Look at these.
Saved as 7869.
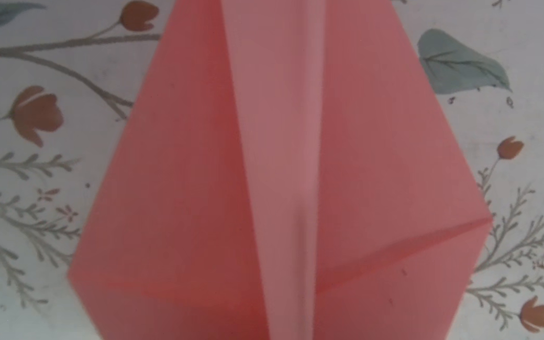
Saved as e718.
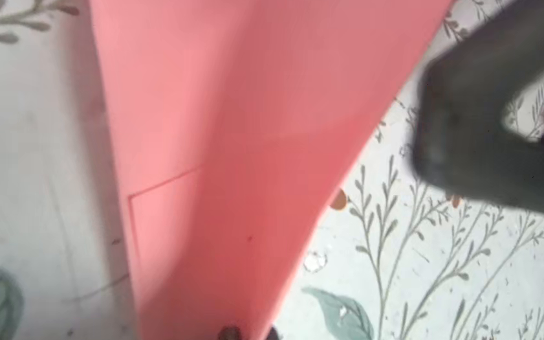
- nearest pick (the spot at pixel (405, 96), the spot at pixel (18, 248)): spot at pixel (18, 248)
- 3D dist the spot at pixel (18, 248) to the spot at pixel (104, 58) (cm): 3.6
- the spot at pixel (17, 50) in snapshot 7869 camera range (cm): 11.2
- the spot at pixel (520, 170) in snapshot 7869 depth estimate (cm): 11.1
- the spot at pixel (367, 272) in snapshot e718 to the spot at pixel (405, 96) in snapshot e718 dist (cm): 5.4
